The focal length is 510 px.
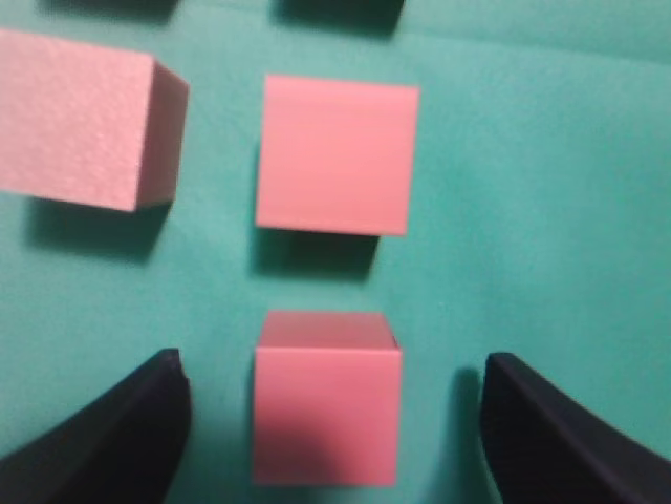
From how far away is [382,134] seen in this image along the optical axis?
0.332 feet

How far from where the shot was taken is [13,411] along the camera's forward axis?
0.441 ft

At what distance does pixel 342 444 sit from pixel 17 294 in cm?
9.0

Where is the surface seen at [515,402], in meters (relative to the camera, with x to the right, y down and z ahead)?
(0.034, 0.032, 0.099)

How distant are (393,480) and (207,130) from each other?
0.302 feet

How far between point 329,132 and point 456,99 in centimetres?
4.7

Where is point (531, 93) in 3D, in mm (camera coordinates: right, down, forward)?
(49, -36, 132)

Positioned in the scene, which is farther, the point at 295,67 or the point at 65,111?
the point at 295,67

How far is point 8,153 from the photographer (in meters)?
0.098

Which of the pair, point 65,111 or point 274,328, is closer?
point 65,111

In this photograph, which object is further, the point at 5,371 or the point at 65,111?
the point at 5,371

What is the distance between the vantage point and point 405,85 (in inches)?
5.14

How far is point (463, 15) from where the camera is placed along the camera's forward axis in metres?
0.130

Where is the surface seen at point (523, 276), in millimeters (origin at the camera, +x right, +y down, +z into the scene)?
(49, 12, 137)

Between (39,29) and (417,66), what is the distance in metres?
0.093

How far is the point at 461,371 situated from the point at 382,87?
0.261 feet

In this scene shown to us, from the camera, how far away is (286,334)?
0.376 feet

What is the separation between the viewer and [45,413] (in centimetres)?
13.5

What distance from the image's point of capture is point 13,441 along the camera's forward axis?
0.444 ft

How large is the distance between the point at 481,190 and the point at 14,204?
0.118m

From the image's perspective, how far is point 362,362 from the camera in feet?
0.351
